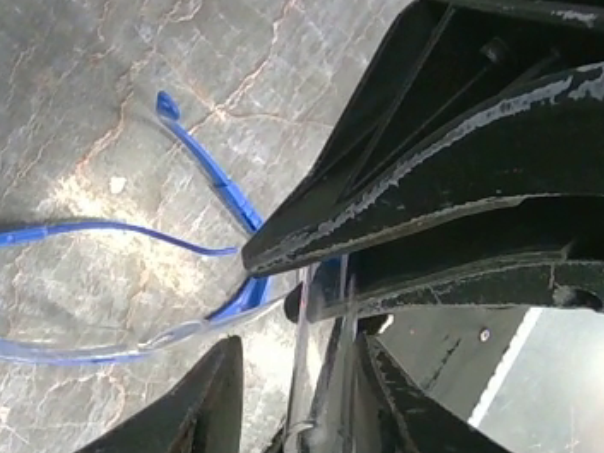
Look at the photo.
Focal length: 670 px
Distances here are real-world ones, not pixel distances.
I'm wondering how far the point at (x=509, y=168) is from the point at (x=65, y=94). Roughly is fine.
=> 0.19 m
Depth reading at the point at (x=171, y=211)? Roughly is fine.
=> 0.29 m
Let me know the depth of the point at (x=64, y=77). Roughly is fine.
=> 0.25 m
how far away is the point at (x=293, y=31) from the camera in this shot
Roughly is fine.
=> 0.32 m
How much depth separates the point at (x=509, y=168) from the point at (x=151, y=120)? Roughly is fine.
=> 0.17 m
At what distance from the camera does the point at (x=65, y=94) appear? Roughly is fine.
=> 0.25 m
I want to know how far the point at (x=168, y=308) is from the camera. Roughly is fine.
=> 0.29 m
